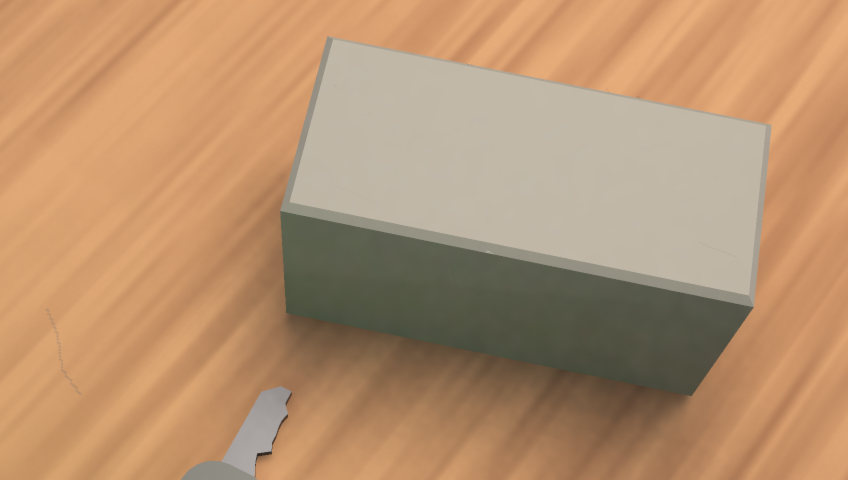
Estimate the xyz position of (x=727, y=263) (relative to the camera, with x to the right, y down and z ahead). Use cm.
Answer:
(5.7, 0.4, 26.7)

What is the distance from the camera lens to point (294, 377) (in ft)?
1.007

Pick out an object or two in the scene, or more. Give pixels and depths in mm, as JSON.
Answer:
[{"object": "block", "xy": [523, 217], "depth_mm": 268}]

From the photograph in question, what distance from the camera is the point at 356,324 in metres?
0.310

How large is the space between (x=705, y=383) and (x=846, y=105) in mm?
84

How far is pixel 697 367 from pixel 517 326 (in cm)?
3.9

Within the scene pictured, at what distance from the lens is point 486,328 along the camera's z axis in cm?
29.8

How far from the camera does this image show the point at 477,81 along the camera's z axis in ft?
0.921

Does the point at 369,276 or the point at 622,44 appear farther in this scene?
the point at 622,44

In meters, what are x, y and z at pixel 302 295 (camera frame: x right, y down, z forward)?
(-0.026, 0.012, 0.301)

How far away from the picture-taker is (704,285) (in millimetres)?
264

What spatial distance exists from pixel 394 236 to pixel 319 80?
36mm

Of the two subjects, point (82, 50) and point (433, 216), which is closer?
point (433, 216)

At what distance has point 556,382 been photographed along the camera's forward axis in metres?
0.310

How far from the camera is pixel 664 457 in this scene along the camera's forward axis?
30.4 cm

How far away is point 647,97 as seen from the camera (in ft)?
1.128

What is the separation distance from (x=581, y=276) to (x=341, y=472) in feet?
0.231
